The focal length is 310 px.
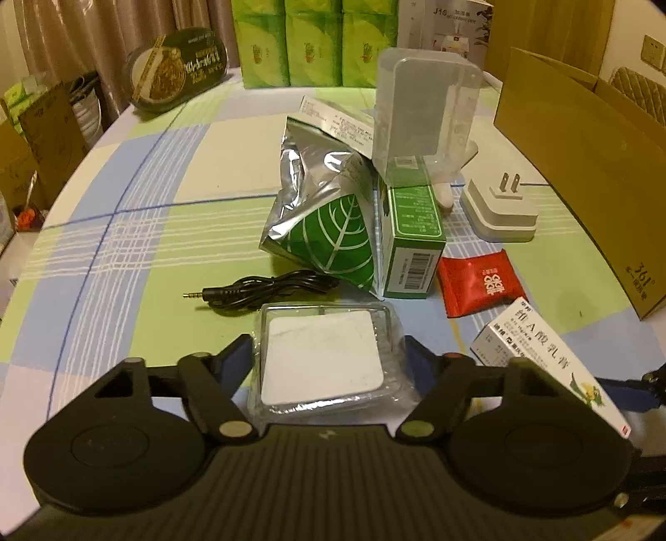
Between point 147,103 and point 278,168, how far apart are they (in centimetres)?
28.1

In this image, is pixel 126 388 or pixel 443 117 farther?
pixel 443 117

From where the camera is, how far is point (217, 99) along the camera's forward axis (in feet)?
1.387

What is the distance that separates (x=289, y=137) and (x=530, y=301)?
242 millimetres

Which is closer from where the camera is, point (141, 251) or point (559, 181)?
point (141, 251)

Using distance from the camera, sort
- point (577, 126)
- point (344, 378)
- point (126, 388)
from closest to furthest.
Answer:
point (126, 388) → point (344, 378) → point (577, 126)

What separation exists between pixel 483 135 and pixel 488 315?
0.917ft

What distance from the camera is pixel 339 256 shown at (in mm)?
191

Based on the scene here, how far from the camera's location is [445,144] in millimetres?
166

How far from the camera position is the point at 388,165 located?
0.176 meters

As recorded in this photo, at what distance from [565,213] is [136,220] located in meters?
0.435

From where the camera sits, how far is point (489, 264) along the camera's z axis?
0.633 feet

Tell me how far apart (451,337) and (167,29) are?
4.894 feet

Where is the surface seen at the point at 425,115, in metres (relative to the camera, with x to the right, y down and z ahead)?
(0.053, -0.082, 0.150)

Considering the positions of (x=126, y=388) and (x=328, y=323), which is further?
(x=328, y=323)

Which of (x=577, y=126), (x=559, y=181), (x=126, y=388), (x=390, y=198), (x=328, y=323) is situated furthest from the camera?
(x=559, y=181)

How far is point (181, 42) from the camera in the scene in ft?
1.222

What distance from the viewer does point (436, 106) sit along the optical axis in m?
0.147

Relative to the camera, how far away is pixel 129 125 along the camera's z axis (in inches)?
15.36

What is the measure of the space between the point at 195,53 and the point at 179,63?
3.8 cm

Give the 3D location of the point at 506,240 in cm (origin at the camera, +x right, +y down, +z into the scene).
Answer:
(15.0, -2.1, 23.0)

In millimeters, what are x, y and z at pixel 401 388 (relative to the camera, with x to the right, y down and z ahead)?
(31, 51, 120)

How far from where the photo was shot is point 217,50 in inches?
17.11
